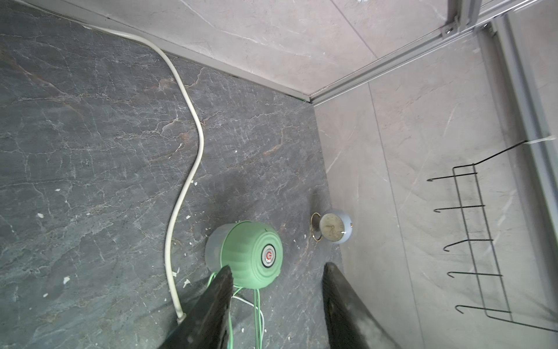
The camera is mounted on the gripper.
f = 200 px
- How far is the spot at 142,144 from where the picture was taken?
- 0.282 meters
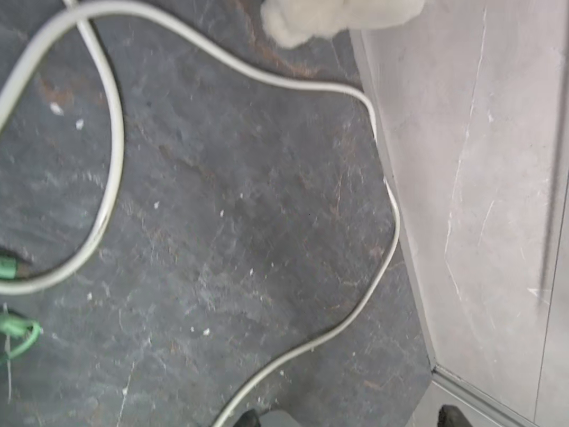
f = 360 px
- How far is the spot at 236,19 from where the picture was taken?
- 0.317 meters
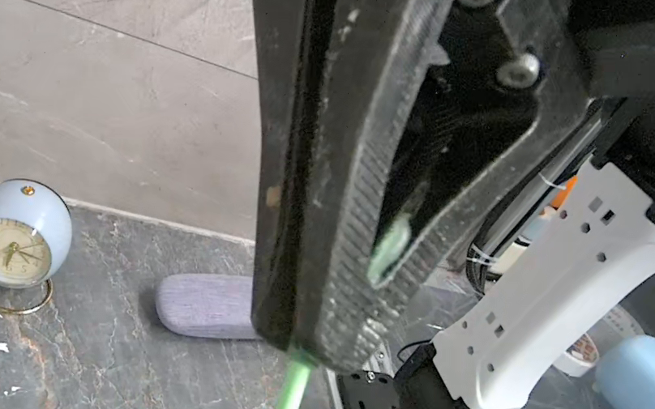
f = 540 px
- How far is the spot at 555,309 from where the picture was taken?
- 0.377 meters
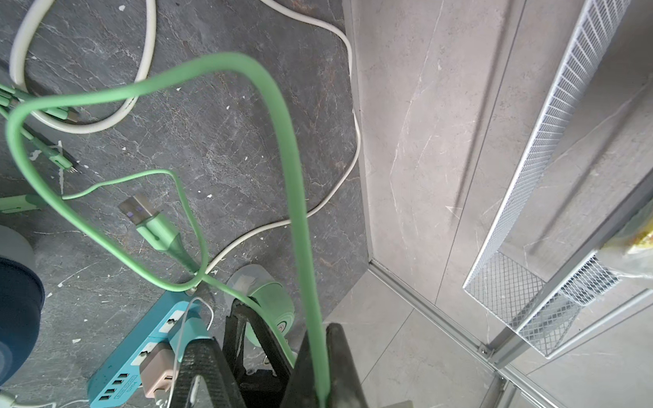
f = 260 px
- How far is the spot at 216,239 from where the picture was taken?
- 0.396 meters
